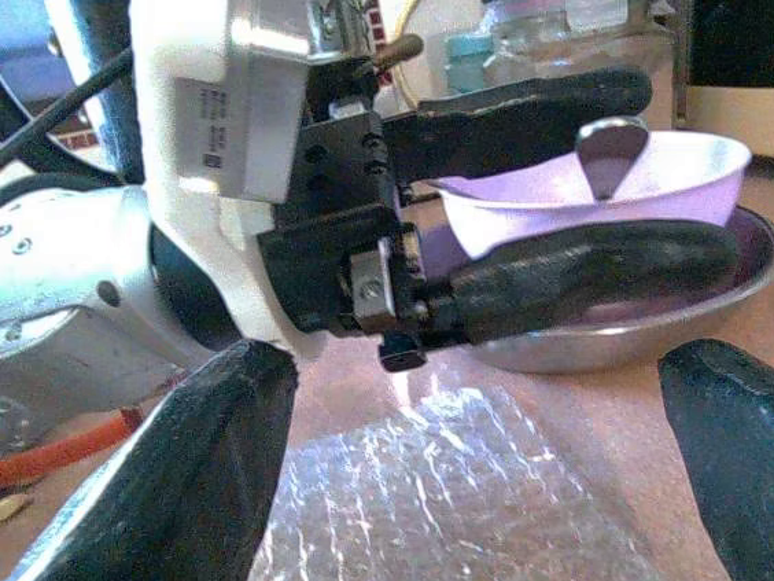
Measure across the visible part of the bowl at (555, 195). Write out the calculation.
True span ~ 12.7 cm
Opposite edges: (446, 210), (742, 171)
Apparent span = sqrt((742 - 446)**2 + (210 - 171)**2) = 299 px
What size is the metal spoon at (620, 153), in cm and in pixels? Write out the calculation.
True span ~ 2.0 cm
Opposite edges: (583, 166), (645, 146)
Apparent span = sqrt((645 - 583)**2 + (166 - 146)**2) = 65 px
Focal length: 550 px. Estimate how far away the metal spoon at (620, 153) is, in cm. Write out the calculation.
Depth = focal length * true span / apparent span = 550 * 2.0 / 65 = 16.9 cm
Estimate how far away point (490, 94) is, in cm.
17.0
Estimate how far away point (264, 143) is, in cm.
10.0
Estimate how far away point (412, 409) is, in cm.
22.8
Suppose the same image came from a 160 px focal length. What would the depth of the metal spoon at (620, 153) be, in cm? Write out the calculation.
Depth = focal length * true span / apparent span = 160 * 2.0 / 65 = 4.9 cm
